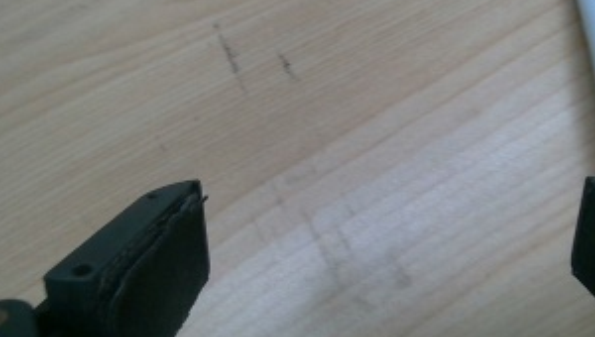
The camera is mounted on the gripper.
How far is point (290,145) away from point (338,211), in cm? No need to be exact. Write numbers in words.
Three centimetres
Give the depth of point (375,36) relative to the camera. Answer in cm. No need to be exact. Write numbers in words.
Eighteen centimetres
Work out how far point (280,26) is from the camera's viewpoint. Answer in cm. No need to be exact. Write numbers in words.
Twenty centimetres
If I'm looking through this camera, how far away is point (338,211), in cm? No need to be exact. Write numbers in words.
Sixteen centimetres
